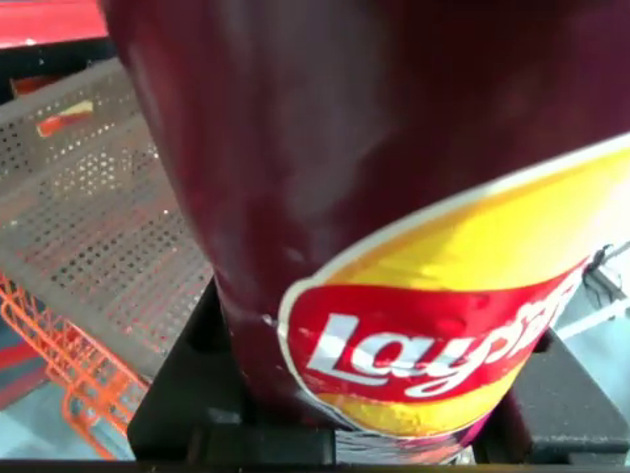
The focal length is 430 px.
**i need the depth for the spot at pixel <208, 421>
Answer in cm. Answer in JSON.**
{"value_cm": 7.3}

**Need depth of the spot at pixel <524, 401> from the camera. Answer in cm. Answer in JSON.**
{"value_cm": 7.6}

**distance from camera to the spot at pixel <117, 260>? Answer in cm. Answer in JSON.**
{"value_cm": 47.7}

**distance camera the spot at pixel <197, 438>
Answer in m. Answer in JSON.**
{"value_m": 0.071}

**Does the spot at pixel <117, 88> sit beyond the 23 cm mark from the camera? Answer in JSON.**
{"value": true}

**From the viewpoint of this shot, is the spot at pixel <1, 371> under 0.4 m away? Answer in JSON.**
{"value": false}

